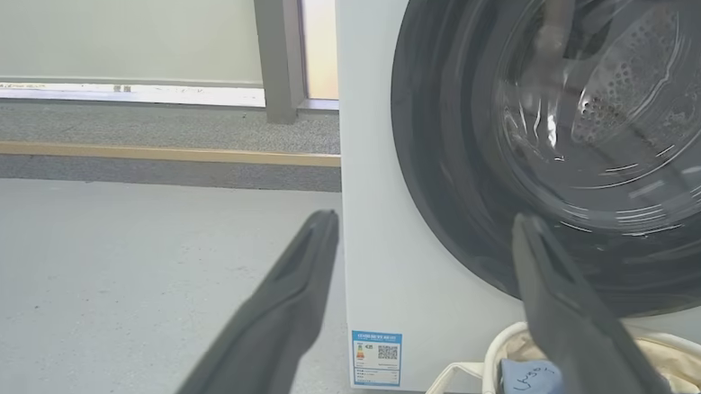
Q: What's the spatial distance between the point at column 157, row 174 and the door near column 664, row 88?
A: That's roughly 4.4 ft.
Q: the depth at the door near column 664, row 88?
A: The camera is 1.3 ft from the door near column 664, row 88.
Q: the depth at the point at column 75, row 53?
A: Estimated at 4.9 ft.
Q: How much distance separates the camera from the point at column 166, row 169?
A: The depth is 4.6 ft.
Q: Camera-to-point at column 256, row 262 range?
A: About 3.3 ft from the camera.
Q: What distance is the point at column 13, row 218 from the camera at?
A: The depth is 4.0 ft.
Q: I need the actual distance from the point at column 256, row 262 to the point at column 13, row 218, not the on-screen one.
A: Estimated: 2.1 ft.
